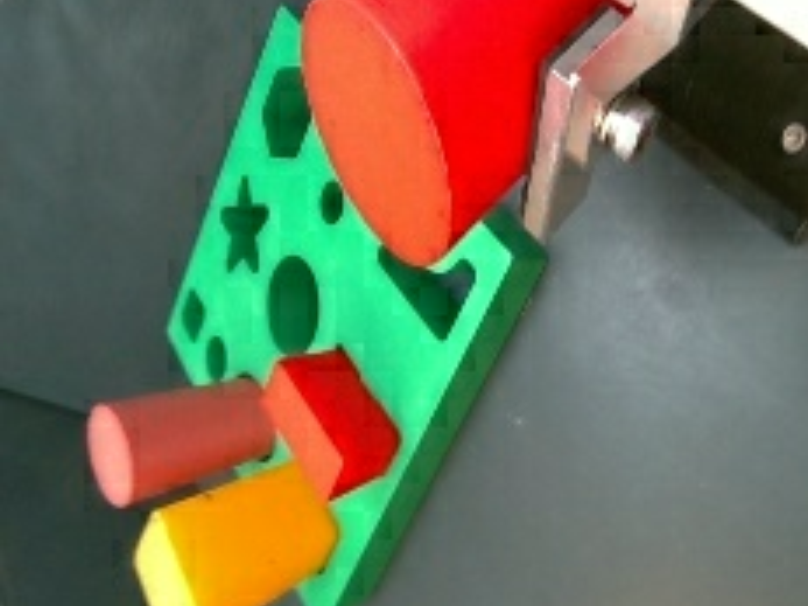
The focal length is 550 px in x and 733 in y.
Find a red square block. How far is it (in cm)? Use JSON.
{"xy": [323, 408], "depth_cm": 30.2}
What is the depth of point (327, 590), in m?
0.353
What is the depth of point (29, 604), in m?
0.397
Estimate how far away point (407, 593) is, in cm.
37.8
